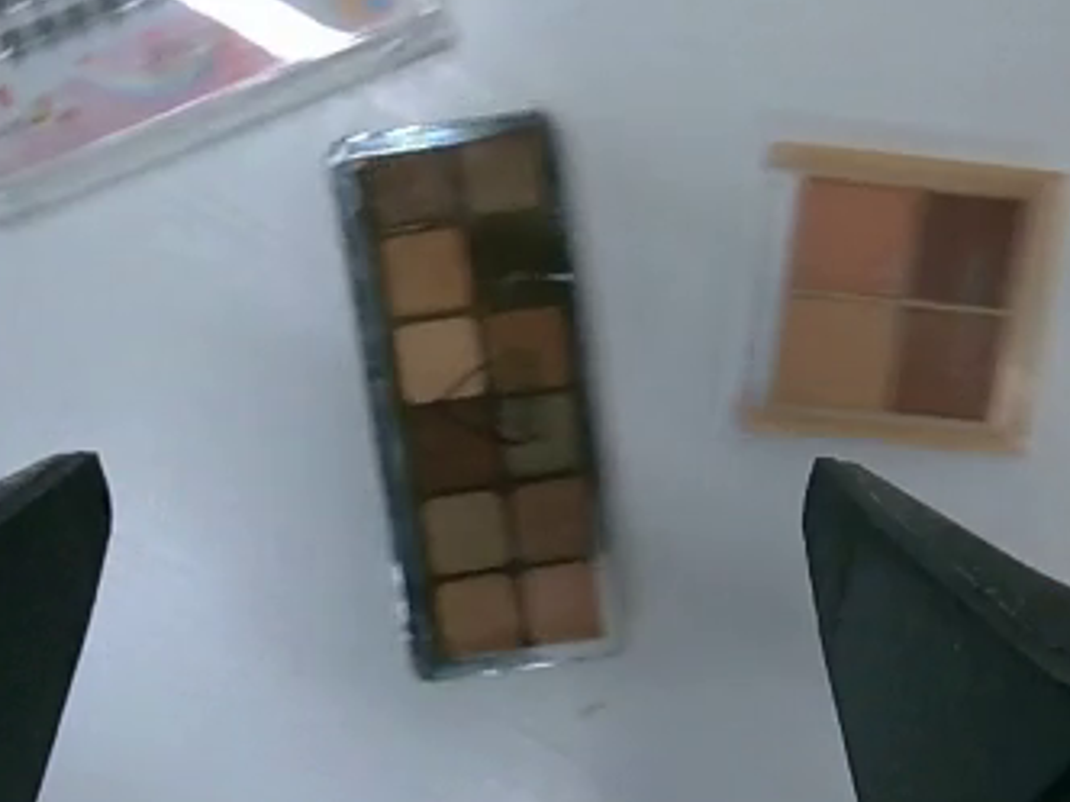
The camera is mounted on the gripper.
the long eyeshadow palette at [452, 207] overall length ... 13.1 cm
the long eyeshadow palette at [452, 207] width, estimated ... 5.1 cm
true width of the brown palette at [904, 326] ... 6.5 cm
